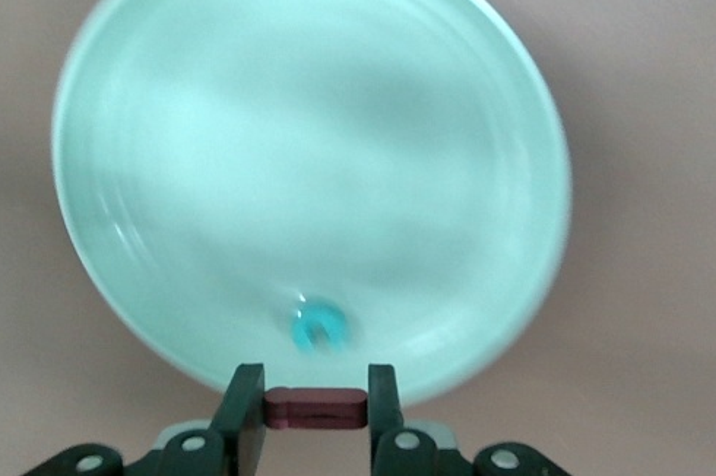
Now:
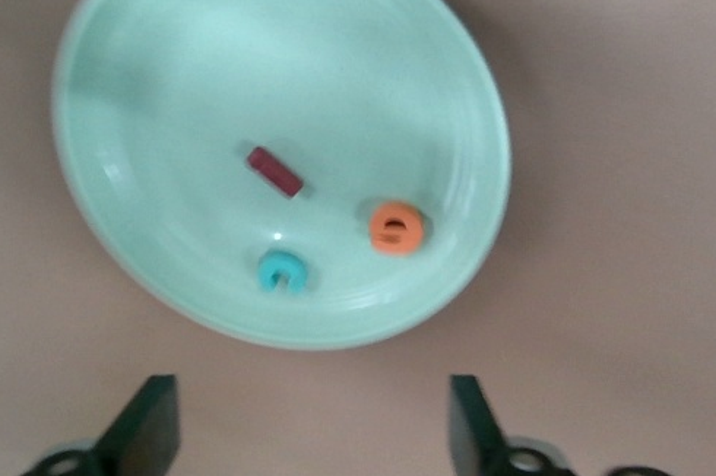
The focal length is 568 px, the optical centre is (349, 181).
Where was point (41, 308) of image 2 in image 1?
[50, 406]
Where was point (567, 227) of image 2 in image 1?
[638, 232]
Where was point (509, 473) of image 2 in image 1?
on the gripper
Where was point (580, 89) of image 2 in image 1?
[631, 71]
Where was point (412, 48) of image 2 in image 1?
[437, 50]
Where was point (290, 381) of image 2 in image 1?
[339, 457]
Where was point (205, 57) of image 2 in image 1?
[207, 93]
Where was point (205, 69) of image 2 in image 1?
[208, 106]
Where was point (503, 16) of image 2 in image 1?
[533, 1]
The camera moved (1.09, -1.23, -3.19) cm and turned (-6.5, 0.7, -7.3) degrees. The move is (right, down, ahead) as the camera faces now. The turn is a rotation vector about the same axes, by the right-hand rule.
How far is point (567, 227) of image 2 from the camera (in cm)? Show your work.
Same point in image 1: (638, 232)
Lens distortion: small
With the camera's turn undone = (638, 232) rotated by (6.5, -0.7, 7.3) degrees = (623, 203)
Shift in x = 623 - 567 = 56 px
Pixels from centre = 623 - 349 = 274 px
Depth = (focal length * move right - pixels from centre * move ahead) / shift = (568 * 1.09 - 274 * (-3.19)) / 56 = (619.12 - (-874.06)) / 56 = 1493.18 / 56 = 26.7 cm
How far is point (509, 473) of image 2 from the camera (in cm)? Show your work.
Same point in image 1: it moves with the camera, so can't triangulate
Depth ≈ 10.6 cm
